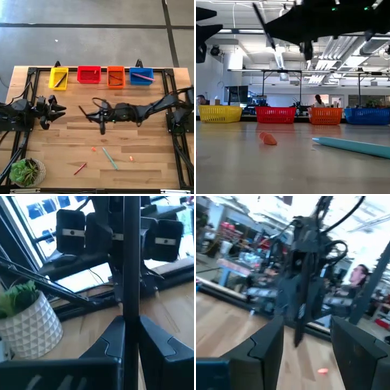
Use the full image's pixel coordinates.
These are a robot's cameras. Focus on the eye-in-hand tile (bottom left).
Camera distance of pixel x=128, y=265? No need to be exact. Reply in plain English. 0.10 metres or so.
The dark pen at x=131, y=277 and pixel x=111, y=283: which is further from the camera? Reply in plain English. Pixel x=111, y=283.
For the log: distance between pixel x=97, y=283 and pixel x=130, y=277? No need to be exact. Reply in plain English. 0.60 metres
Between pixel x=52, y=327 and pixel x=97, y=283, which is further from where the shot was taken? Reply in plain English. That's pixel x=97, y=283.
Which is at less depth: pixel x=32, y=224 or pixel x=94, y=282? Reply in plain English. Pixel x=94, y=282, by the look of it.
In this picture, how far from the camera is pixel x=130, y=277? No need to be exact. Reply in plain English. That's 0.10 metres.
